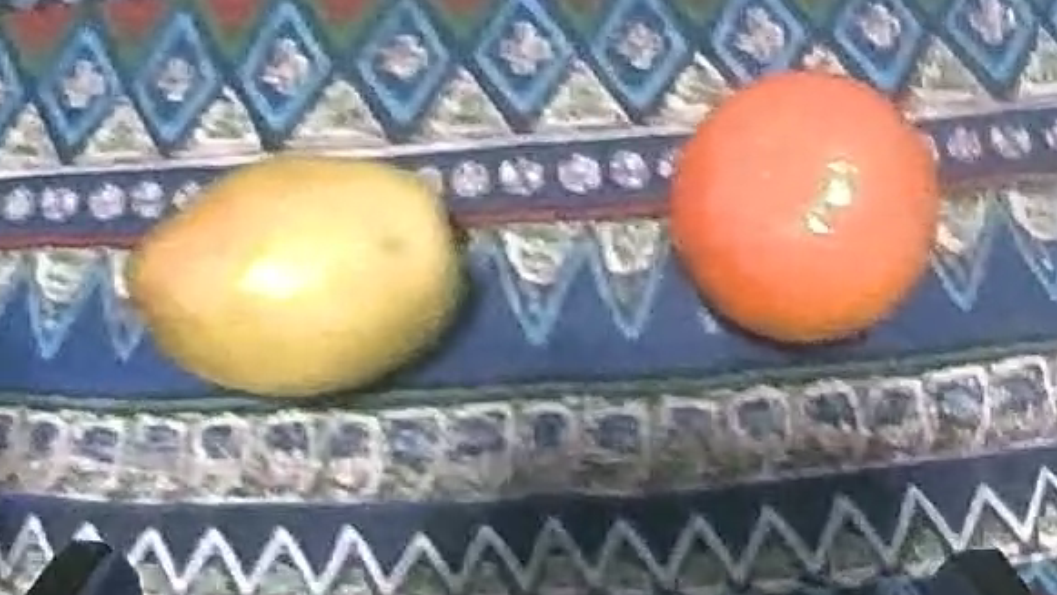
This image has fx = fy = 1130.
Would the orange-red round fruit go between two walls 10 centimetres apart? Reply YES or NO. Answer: YES
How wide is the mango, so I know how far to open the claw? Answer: I'd put it at 7.7 centimetres.
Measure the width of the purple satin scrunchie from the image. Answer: The camera can't see the purple satin scrunchie from here.
